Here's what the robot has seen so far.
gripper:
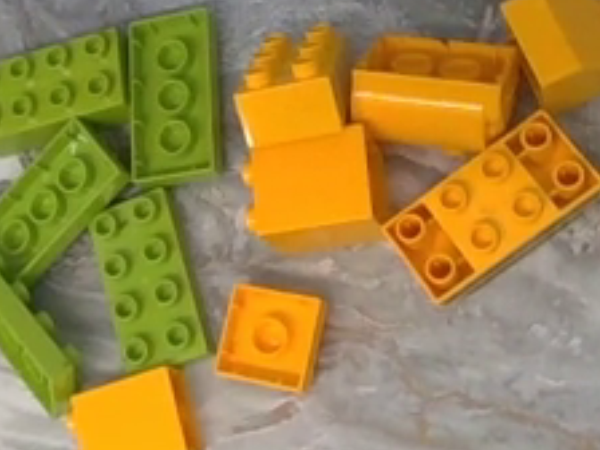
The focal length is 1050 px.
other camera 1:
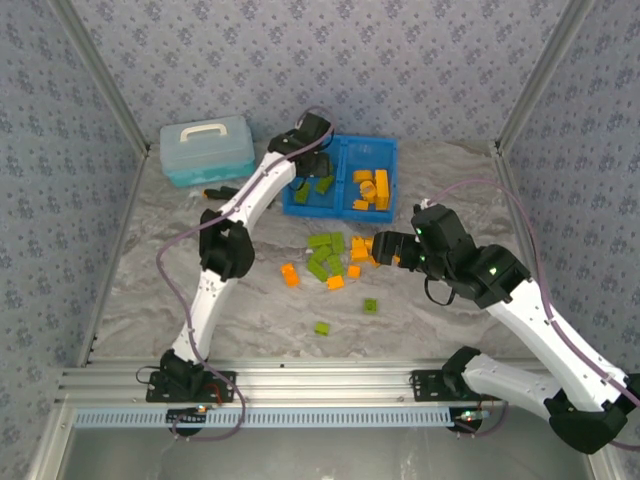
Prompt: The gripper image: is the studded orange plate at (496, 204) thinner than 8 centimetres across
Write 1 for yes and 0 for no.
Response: 1

